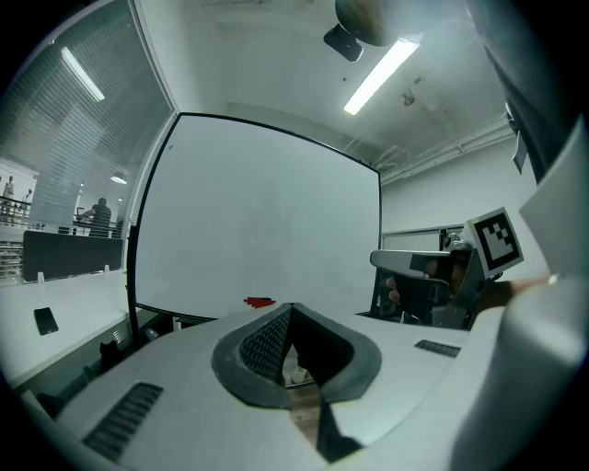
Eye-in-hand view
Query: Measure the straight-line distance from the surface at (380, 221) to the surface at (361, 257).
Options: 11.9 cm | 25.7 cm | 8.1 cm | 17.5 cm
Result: 25.7 cm
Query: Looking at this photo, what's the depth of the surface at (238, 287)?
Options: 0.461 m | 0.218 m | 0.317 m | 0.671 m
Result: 0.461 m
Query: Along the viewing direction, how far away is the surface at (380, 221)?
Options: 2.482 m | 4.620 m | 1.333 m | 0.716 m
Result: 0.716 m
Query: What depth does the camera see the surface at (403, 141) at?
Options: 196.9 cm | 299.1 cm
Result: 196.9 cm
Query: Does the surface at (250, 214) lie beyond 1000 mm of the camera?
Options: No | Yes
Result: No
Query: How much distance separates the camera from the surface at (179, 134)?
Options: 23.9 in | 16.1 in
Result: 16.1 in
